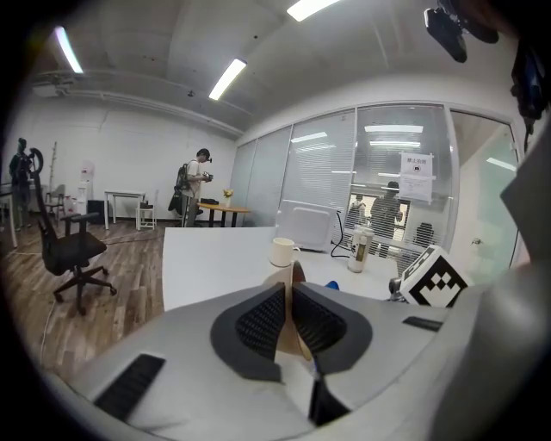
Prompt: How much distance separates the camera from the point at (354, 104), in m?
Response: 1.30 m

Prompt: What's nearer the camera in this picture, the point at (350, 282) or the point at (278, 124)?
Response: the point at (350, 282)

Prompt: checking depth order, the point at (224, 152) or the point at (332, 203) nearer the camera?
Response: the point at (332, 203)

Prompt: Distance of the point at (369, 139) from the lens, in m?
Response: 1.23 m

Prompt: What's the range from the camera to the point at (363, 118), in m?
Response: 1.25 m

